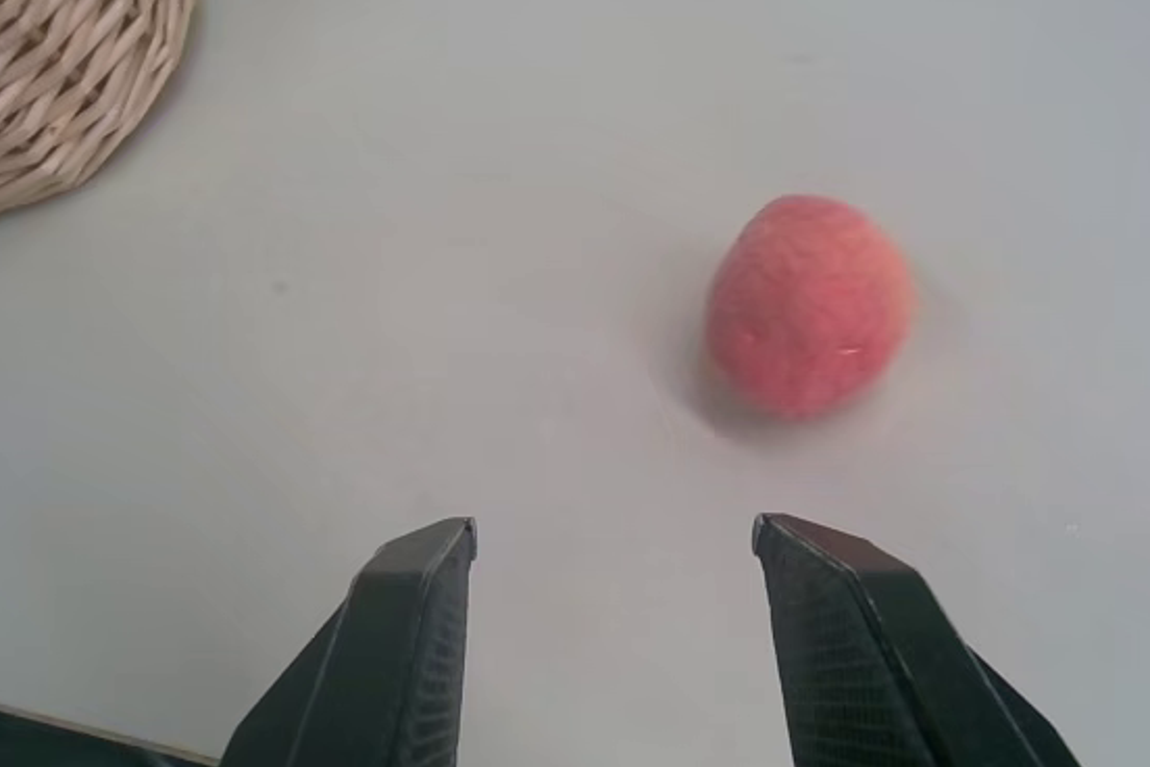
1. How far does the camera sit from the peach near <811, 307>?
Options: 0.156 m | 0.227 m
0.227 m
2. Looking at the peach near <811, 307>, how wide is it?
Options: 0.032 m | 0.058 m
0.058 m
